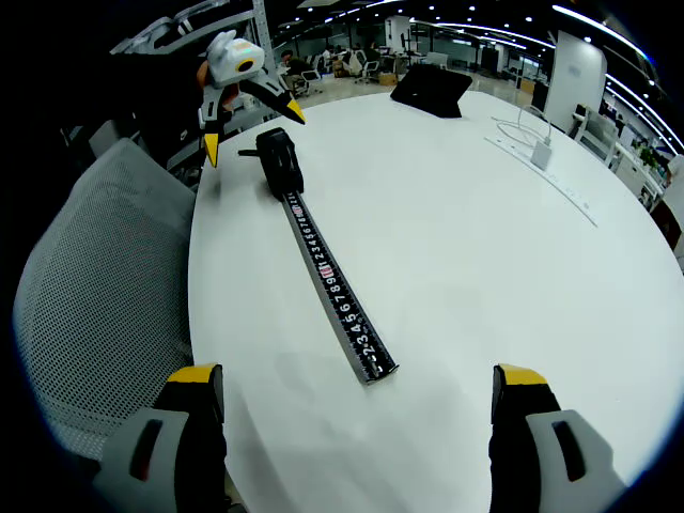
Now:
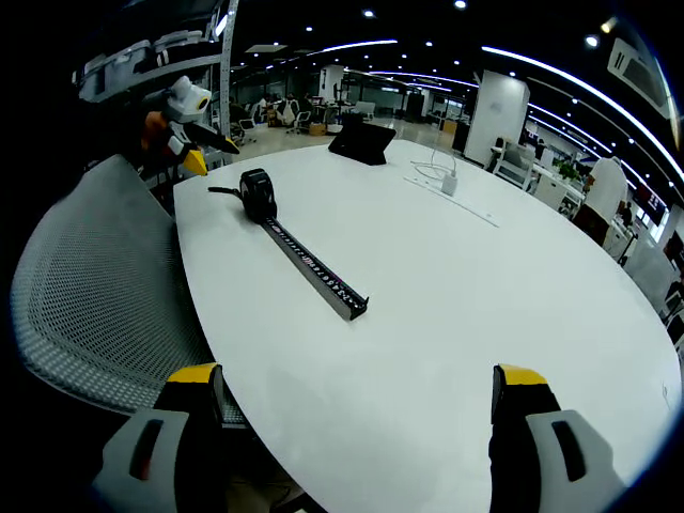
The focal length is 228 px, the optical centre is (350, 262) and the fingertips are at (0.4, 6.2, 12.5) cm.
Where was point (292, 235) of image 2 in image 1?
[312, 218]
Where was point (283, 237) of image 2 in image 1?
[300, 221]
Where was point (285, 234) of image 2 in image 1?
[306, 216]
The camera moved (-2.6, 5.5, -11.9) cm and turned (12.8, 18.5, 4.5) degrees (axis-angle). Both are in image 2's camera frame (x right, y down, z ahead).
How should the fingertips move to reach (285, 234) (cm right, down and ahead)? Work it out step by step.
Match in image 1: (306, 216)
Lens distortion: small
With the camera's turn undone = (306, 216) rotated by (-12.8, -18.5, -4.5) degrees = (221, 273)
Shift in x = 221 - 285 = -64 px
Pixels from centre = 221 - 350 = -129 px
Depth = (focal length * move right - pixels from centre * move ahead) / shift = (228 * (-2.6) - (-129) * (-11.9)) / (-64) = (-592.8 - 1535.1) / (-64) = -2127.9 / (-64) = 33.2 cm
Right of the camera ≈ -9.8 cm
Down from the camera ≈ -4.2 cm
From the fingertips = (right, down, depth) - fingertips = (-9.8, -4.2, 33.2) - (0.4, 6.2, 12.5) = (-10.2, -10.4, 20.7) cm
Would closing now pinch that exact spot? no
